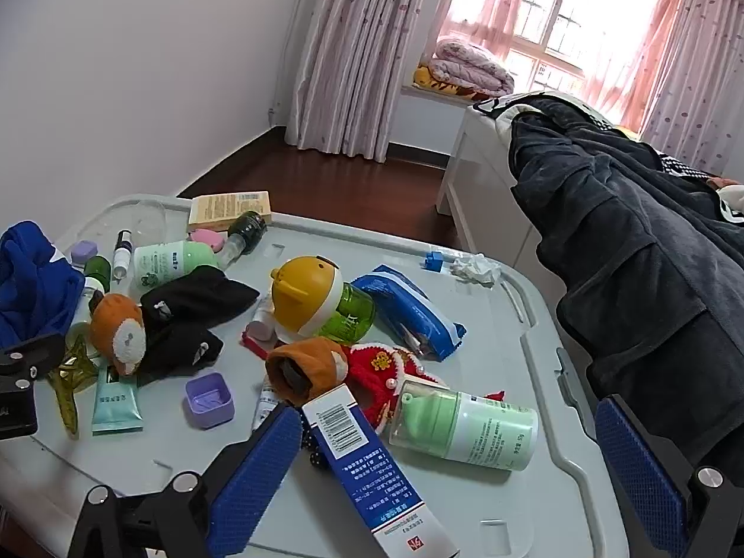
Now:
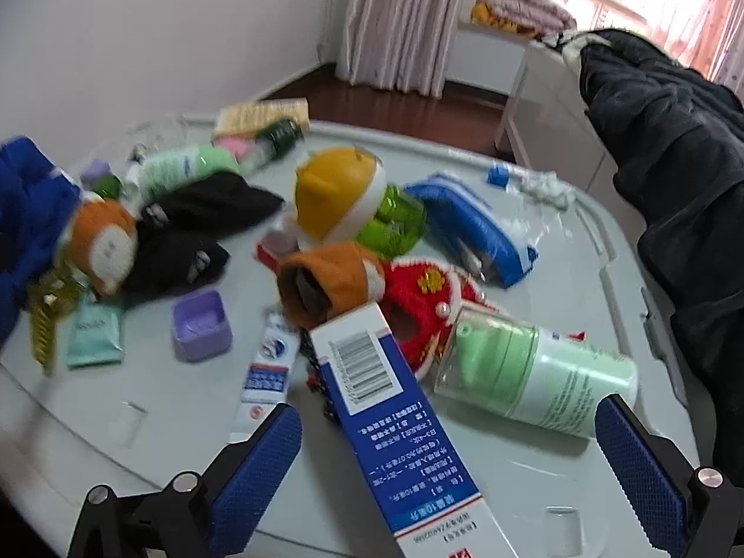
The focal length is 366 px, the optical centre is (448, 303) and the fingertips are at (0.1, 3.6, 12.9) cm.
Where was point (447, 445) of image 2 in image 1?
[400, 474]
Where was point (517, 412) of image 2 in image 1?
[450, 454]
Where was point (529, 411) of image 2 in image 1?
[458, 452]
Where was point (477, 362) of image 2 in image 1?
[418, 420]
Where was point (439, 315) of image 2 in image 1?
[389, 387]
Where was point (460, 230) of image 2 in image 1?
[402, 317]
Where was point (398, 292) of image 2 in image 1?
[357, 371]
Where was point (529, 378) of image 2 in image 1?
[455, 429]
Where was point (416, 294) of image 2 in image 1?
[370, 372]
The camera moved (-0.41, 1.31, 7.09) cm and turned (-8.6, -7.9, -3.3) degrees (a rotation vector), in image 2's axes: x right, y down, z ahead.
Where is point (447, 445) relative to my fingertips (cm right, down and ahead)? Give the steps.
In image 1: (400, 474)
Lens distortion: too large to triangulate
Estimated depth ≈ 10.9 cm
Right of the camera ≈ 0.0 cm
Down from the camera ≈ 4.4 cm
Offset = (right, down, depth) - fingertips = (0.0, 4.4, 10.9) - (0.1, 3.6, 12.9) = (-0.1, 0.8, -2.0) cm
Is that point where the fingertips would close? yes
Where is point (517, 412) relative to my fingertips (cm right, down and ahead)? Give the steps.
In image 1: (450, 454)
Lens distortion: too large to triangulate
Estimated depth ≈ 16.1 cm
Right of the camera ≈ 3.2 cm
Down from the camera ≈ 5.0 cm
Offset = (right, down, depth) - fingertips = (3.2, 5.0, 16.1) - (0.1, 3.6, 12.9) = (3.1, 1.4, 3.2) cm
Is that point where the fingertips would close? no
